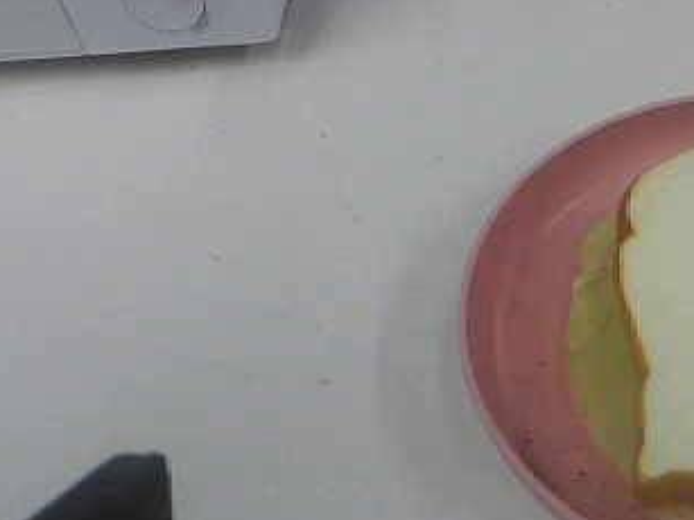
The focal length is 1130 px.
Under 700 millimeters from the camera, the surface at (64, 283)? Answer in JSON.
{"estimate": true}
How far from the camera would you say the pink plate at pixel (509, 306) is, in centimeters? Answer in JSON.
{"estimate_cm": 42.4}
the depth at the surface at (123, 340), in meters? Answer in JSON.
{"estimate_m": 0.465}
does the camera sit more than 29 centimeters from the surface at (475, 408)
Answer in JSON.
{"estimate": true}
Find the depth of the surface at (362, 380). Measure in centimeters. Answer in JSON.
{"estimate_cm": 42.9}
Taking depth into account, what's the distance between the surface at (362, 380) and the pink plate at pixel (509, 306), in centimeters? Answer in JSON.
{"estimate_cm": 6.2}
